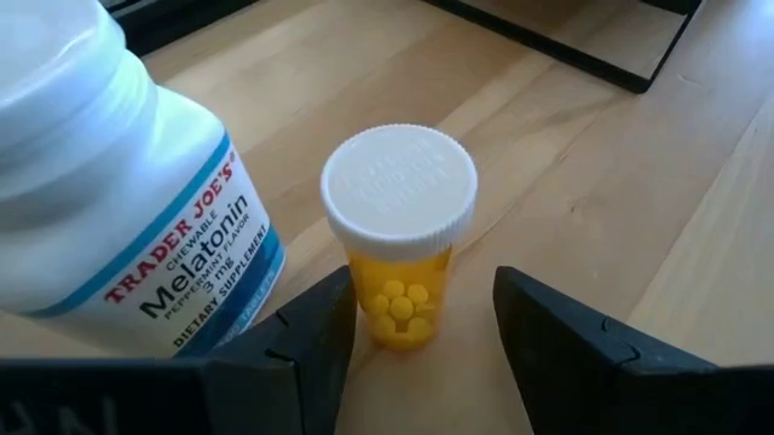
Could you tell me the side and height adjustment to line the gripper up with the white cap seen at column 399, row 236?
left by 0.8 centimetres / up by 3.1 centimetres
